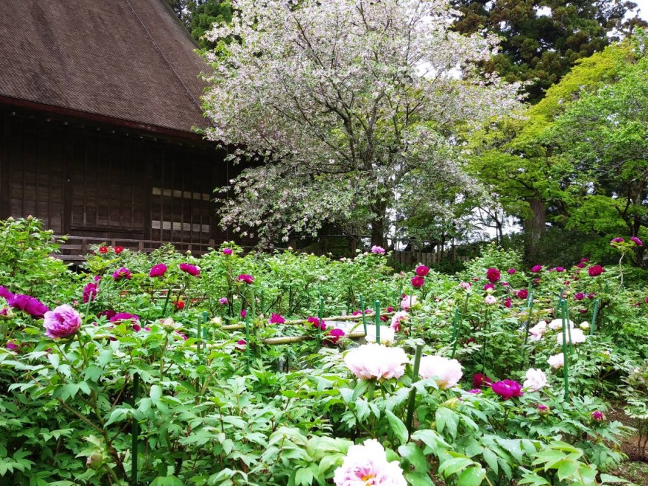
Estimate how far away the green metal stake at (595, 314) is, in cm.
397.9
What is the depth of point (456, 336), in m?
2.788
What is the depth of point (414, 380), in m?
1.357
